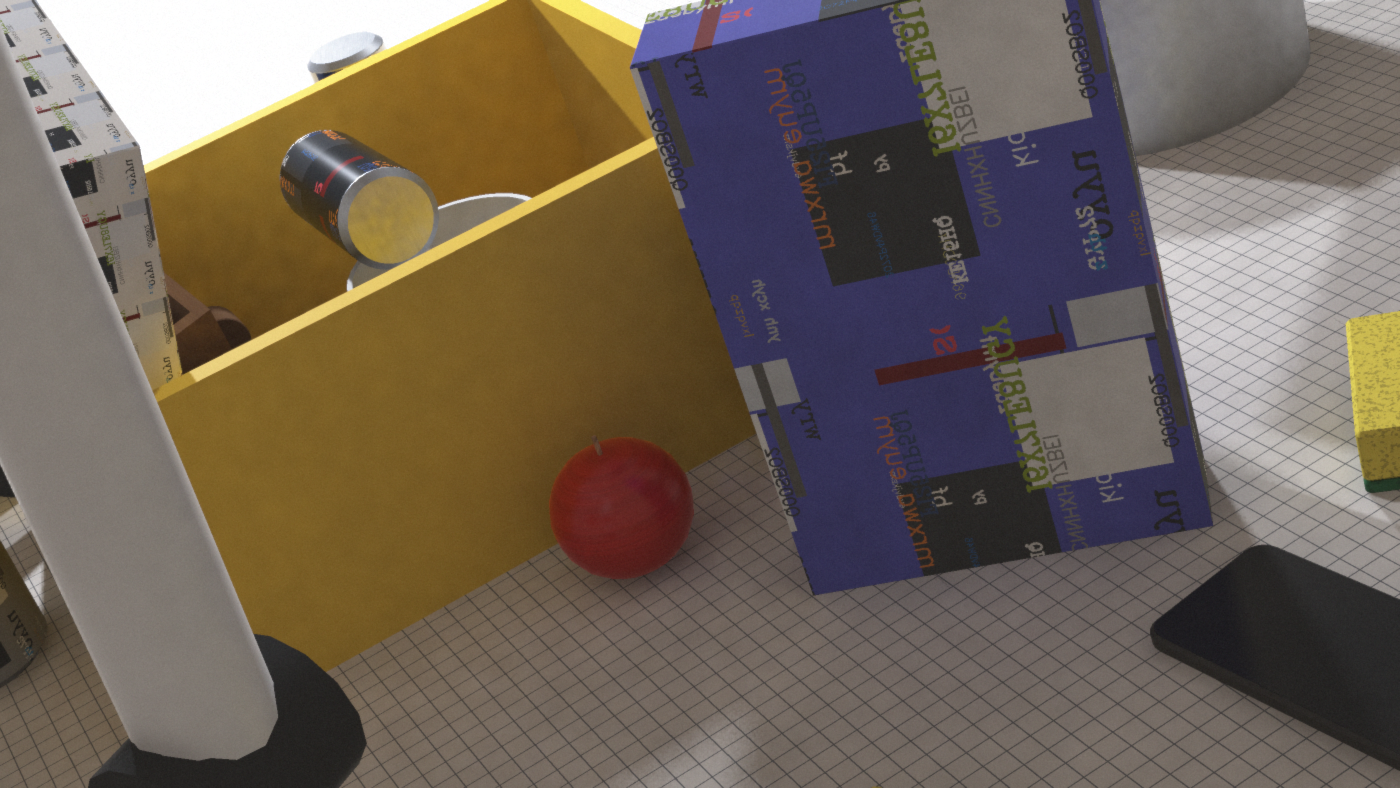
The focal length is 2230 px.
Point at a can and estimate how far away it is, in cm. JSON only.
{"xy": [359, 199], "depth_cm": 112.2}
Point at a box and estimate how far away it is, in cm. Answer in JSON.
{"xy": [929, 275], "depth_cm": 92.8}
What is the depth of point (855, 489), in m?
0.99
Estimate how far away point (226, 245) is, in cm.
129.9
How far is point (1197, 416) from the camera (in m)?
1.05
